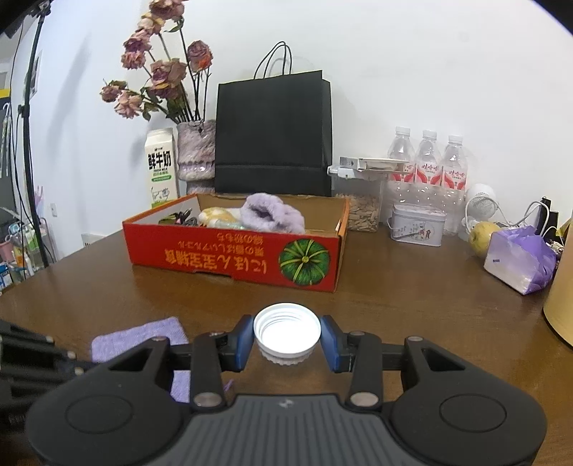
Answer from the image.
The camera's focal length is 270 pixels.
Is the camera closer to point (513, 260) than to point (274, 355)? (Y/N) N
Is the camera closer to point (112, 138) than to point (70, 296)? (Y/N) N
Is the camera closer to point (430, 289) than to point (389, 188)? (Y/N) Y
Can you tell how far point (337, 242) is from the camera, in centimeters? roughly 28.6 cm
